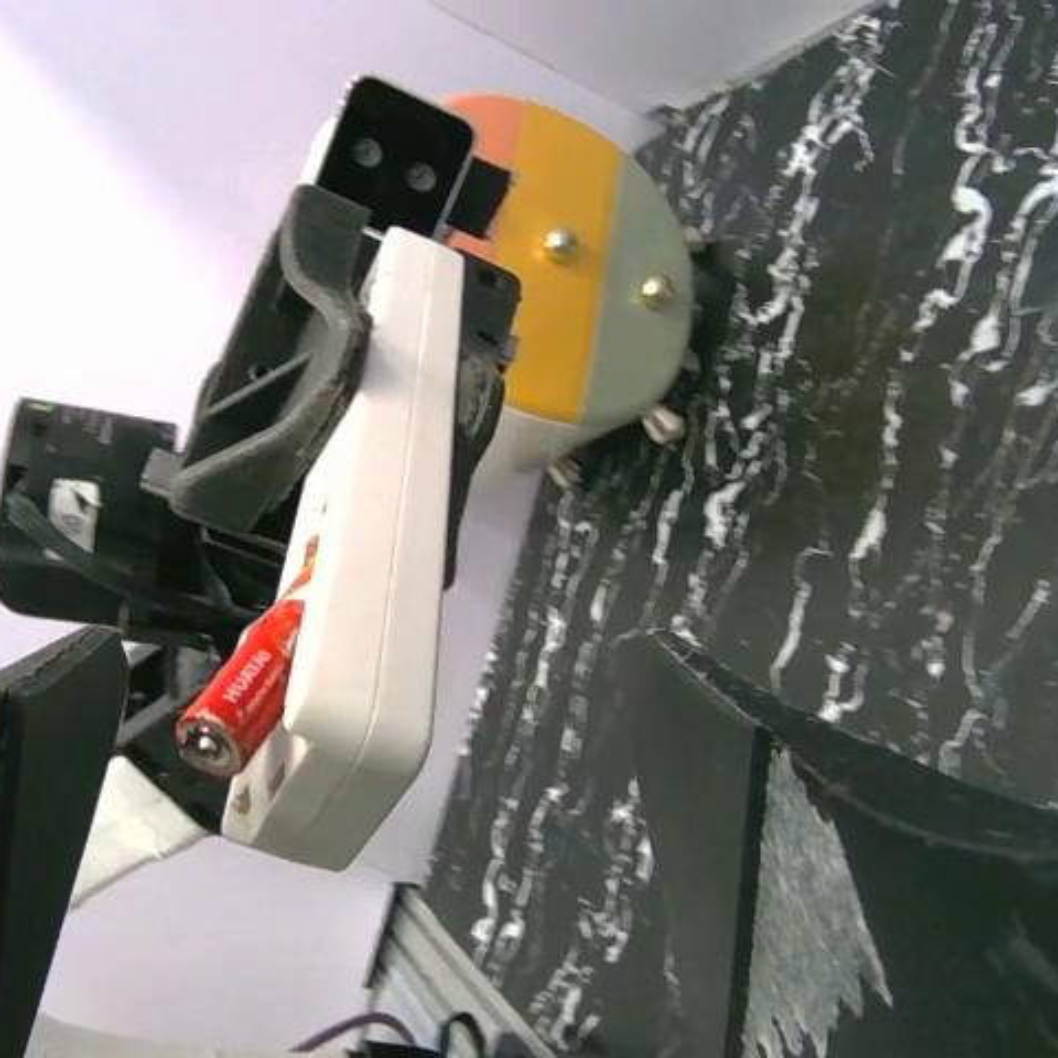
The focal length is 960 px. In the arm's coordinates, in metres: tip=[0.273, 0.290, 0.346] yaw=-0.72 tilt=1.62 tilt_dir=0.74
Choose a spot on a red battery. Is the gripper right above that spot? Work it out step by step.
Red battery: at (232, 717)
Spot straight below the gripper: (367, 651)
Error right in the picture ≈ 0.005 m (measured parallel to the ground, though from here the point appears left of the landing spot)
Error up in the picture ≈ -0.022 m
Picture right, in the arm's axes = (cos(yaw), sin(yaw)) = (cos(-0.72), sin(-0.72)) = (0.752, -0.659)
Picture up, in the arm's axes = (-sin(yaw), cos(yaw)) = (0.659, 0.752)
Move = error right × picture right + error up × picture up = 0.005 × (0.752, -0.659) + (-0.022) × (0.659, 0.752) = (-0.011, -0.020) m
Target = tip + move = (0.273, 0.290) + (-0.011, -0.020) = (0.262, 0.270) m
Distance to move = √((-0.011)² + (-0.020)²) = 0.023 m
Lined up (within 0.02 m)? 0.023 ≥ 0.02, so no
